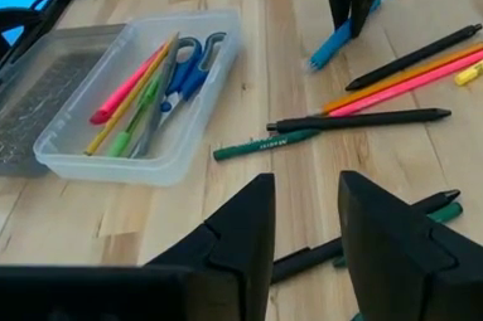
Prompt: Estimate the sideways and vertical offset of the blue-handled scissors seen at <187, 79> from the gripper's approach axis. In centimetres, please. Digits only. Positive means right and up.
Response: -9.5, -4.4

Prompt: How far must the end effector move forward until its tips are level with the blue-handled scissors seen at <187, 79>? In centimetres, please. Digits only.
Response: 29.9

